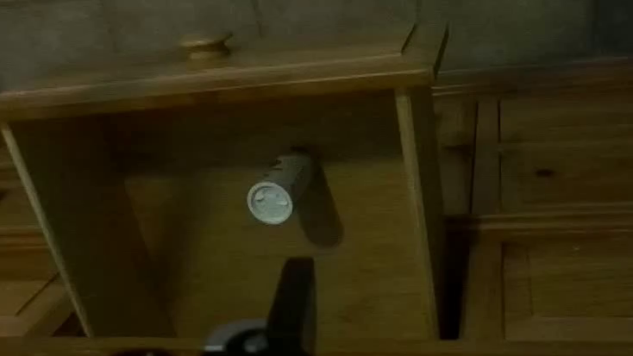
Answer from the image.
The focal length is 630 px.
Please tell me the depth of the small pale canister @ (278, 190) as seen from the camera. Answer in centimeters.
Estimated at 53.8 centimeters.
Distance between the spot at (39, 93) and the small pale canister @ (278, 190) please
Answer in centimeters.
They're about 20.0 centimeters apart.
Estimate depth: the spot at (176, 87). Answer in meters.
0.497 meters or so.
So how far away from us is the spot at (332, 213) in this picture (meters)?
It's about 0.627 meters away.
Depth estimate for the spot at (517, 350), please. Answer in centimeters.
That's 40.0 centimeters.
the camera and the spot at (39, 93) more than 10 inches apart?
Yep
